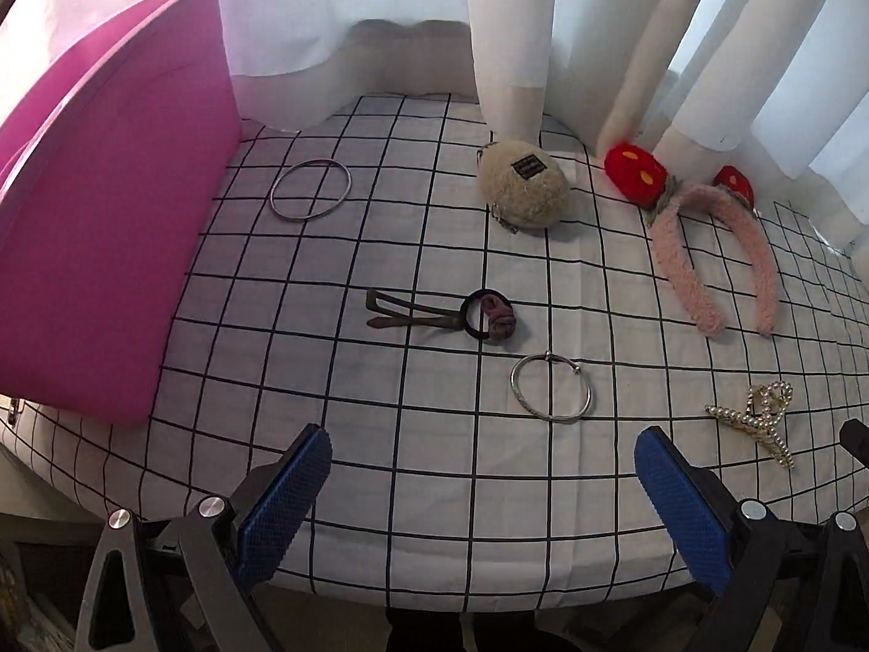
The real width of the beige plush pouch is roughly 69 mm.
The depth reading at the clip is 252 mm.
